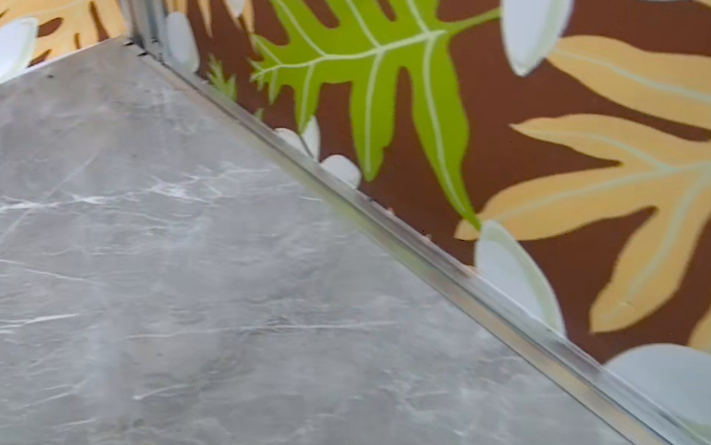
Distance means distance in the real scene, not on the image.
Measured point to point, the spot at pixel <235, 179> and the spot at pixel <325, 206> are 6.8 centimeters apart.
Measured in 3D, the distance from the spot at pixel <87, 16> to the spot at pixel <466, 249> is 43.6 centimeters.
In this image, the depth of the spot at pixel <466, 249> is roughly 39.1 centimeters.
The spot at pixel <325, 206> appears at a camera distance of 35.9 centimeters.
